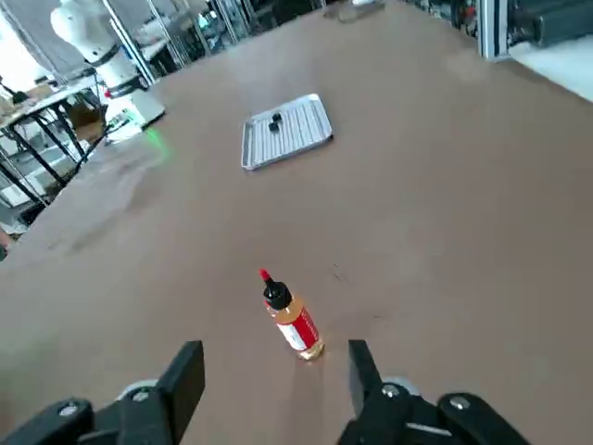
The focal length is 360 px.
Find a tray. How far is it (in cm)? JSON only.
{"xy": [303, 130], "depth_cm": 78.0}
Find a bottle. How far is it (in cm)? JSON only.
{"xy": [287, 310], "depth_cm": 33.0}
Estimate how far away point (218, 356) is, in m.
0.421
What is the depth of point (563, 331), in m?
0.311
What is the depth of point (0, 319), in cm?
65.0
